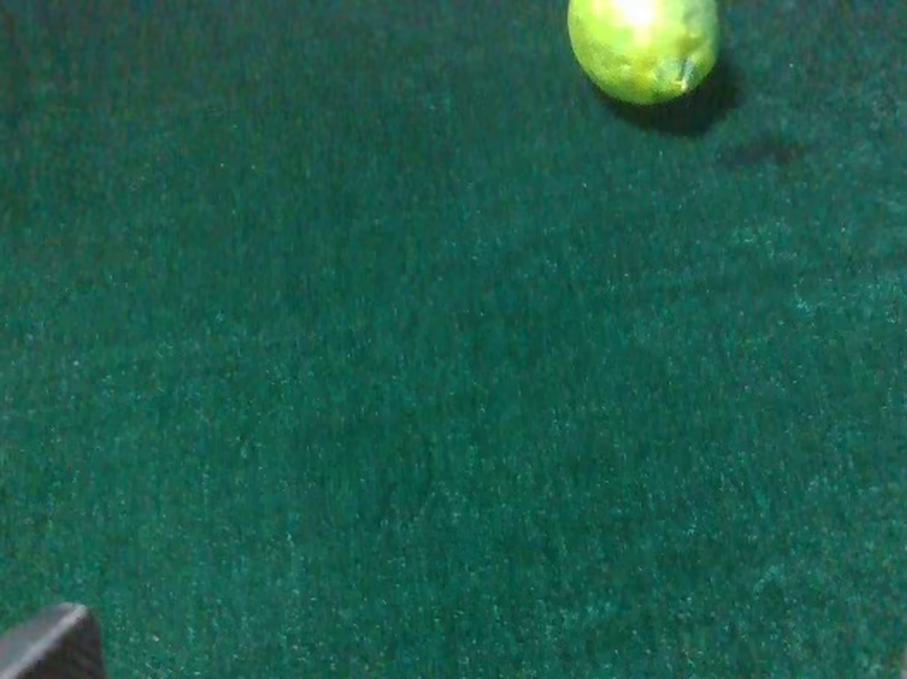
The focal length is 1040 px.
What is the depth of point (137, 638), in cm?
37.6
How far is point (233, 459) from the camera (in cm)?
41.5
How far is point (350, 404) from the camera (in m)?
0.426
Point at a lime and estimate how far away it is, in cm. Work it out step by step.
Position in the image: (644, 40)
Endpoints: (573, 52), (718, 52)
Span in pixels = 718 − 573 = 145 px
Physical span ≈ 6.6 cm
Distance = focal length × physical span / span in pixels = 1040 × 6.6 / 145 = 47.3 cm
